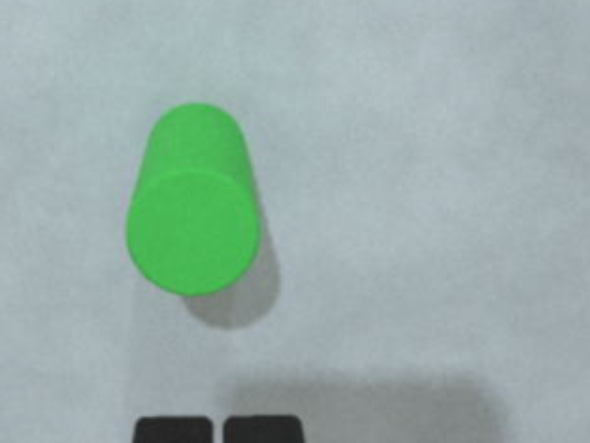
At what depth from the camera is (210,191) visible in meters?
0.209

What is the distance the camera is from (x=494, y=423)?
322 mm

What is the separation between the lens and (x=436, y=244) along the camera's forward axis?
0.302 meters

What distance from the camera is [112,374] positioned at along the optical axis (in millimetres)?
306

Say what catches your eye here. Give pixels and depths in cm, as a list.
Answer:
- cylinder [193, 204]: 20.9 cm

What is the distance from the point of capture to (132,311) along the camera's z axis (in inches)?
11.83
